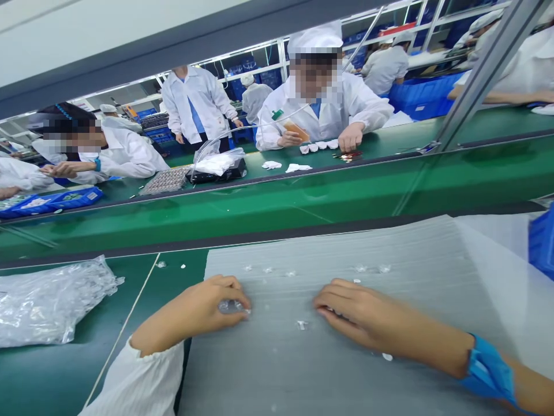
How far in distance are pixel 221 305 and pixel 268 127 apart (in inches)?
39.86

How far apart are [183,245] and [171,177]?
0.54 metres

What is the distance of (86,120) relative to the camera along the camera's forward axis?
29.99 inches

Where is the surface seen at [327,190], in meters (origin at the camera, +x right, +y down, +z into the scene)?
(0.307, -0.149, 1.186)

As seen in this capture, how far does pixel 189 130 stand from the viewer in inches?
59.10

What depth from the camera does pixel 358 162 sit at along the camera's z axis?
712 millimetres

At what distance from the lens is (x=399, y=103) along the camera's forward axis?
2453 mm

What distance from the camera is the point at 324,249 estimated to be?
0.39 meters

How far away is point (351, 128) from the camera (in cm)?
74.3

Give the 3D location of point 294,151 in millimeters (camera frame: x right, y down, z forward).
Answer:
(79, -364, 894)

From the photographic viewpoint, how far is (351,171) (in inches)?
35.49

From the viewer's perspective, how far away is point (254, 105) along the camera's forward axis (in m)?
2.49

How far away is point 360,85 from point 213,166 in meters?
0.78

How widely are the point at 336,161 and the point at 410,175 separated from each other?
1.014ft

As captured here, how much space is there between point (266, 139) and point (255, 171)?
10.72 inches

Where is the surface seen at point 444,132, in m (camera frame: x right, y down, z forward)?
(0.503, -0.308, 0.628)

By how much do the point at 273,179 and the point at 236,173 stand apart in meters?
0.17

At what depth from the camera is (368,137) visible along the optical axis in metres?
0.94
